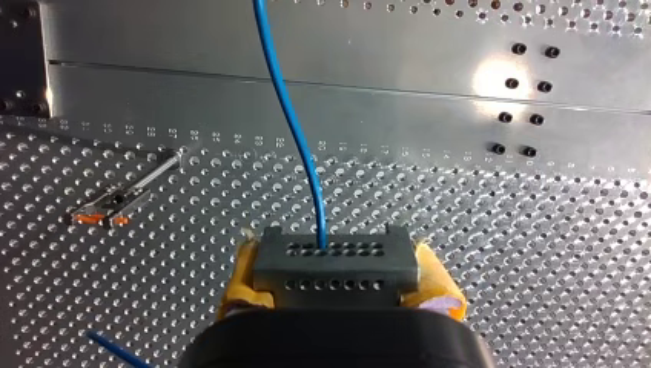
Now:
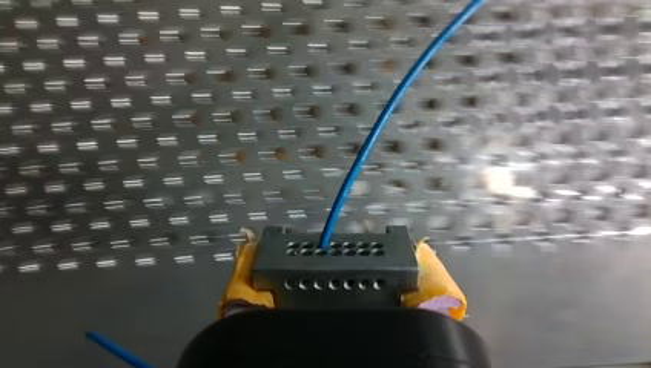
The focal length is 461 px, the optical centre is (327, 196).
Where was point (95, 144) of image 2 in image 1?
out of view
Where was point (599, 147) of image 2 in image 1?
out of view
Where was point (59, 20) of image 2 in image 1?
out of view
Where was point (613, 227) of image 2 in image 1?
out of view
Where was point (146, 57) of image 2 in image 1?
out of view
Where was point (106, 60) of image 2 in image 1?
out of view
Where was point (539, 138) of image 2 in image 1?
out of view
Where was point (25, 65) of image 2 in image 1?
out of view
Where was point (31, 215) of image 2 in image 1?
out of view
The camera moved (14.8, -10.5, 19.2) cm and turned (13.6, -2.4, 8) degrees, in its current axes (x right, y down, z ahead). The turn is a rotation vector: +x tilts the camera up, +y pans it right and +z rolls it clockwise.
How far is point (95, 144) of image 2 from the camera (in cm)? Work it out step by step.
In image 1: out of view, so can't triangulate
Depth ≈ 23.0 cm
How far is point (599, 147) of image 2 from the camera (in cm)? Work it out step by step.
In image 1: out of view, so can't triangulate
Depth ≈ 22.9 cm
